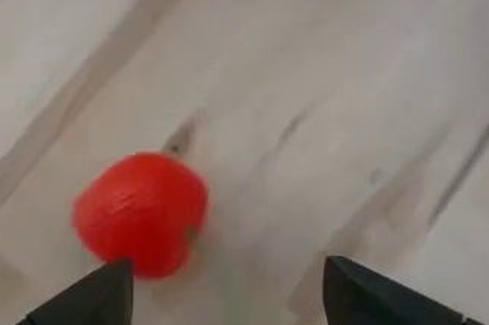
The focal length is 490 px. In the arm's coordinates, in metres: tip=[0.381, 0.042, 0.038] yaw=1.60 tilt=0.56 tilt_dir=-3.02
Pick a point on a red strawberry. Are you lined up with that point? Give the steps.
Red strawberry: pixel (142, 205)
Going straight down, the gripper lands at: (228, 280)
Error right in the image ≈ -0.025 m
Error up in the image ≈ 0.022 m
Image right, in the arm's axes = (cos(yaw), sin(yaw)) = (cos(1.60), sin(1.60)) = (-0.029, 1.000)
Image up, in the arm's axes = (-sin(yaw), cos(yaw)) = (-1.000, -0.029)
Move = error right × image right + error up × image up = -0.025 × (-0.029, 1.000) + 0.022 × (-1.000, -0.029) = (-0.021, -0.026) m
Target = tip + move = (0.381, 0.042) + (-0.021, -0.026) = (0.360, 0.016) m
Distance to move = √((-0.021)² + (-0.026)²) = 0.033 m
Lined up (within 0.02 m)? 0.033 ≥ 0.02, so no
